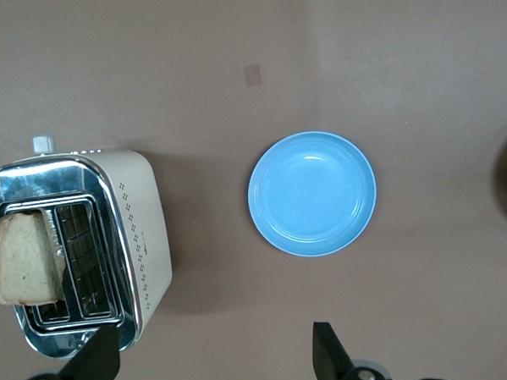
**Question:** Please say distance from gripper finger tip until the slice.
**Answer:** 28.9 cm

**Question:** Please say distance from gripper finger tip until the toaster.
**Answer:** 25.3 cm

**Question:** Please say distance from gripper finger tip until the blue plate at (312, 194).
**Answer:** 39.3 cm

